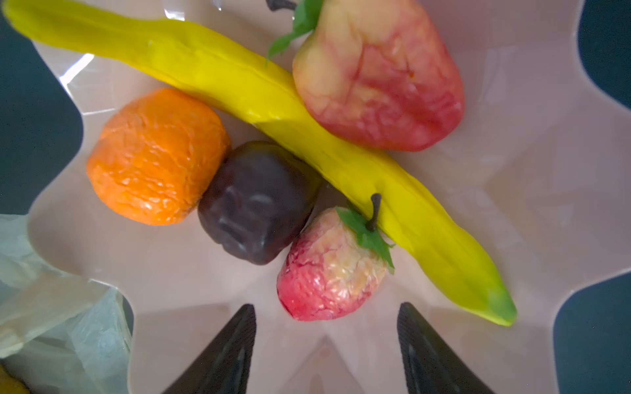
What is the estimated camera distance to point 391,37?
0.072 meters

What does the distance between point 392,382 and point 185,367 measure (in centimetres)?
11.5

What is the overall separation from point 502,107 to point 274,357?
0.173 meters

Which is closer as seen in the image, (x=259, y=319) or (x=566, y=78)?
(x=566, y=78)

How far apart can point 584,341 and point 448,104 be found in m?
0.178

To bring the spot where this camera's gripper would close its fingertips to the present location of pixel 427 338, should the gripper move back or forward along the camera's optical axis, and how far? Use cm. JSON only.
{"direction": "back", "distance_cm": 2.2}

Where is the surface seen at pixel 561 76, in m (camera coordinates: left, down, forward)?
(-0.088, -0.039, 0.081)

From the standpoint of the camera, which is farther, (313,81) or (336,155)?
(336,155)

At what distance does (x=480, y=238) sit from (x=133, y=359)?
0.187 metres

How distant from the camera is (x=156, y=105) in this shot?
87 millimetres

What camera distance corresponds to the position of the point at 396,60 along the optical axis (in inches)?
2.93

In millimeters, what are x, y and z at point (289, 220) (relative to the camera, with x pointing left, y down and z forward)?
(16, 14, 105)

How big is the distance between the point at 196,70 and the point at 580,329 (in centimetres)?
25.3

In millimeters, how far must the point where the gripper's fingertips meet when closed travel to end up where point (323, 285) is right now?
15

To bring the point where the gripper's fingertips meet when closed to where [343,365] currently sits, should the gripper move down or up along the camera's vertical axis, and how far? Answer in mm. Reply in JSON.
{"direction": "down", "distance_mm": 47}

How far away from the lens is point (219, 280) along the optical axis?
5.80 inches

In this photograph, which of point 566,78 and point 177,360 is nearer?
point 566,78

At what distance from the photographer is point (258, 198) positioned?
97 millimetres

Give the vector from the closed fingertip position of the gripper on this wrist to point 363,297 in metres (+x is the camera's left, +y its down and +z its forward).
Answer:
(-0.021, 0.000, 0.015)

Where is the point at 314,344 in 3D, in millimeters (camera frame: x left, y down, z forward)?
(5, 93, 141)

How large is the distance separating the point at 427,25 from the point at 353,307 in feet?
0.378

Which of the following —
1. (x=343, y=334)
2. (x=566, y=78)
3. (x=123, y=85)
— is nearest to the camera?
(x=566, y=78)

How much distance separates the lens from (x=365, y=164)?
0.104 meters

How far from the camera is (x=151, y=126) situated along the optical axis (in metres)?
0.083

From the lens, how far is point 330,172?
0.112m

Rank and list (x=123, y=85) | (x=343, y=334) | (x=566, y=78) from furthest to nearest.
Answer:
(x=343, y=334) → (x=123, y=85) → (x=566, y=78)

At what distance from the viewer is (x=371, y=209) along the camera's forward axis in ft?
0.359
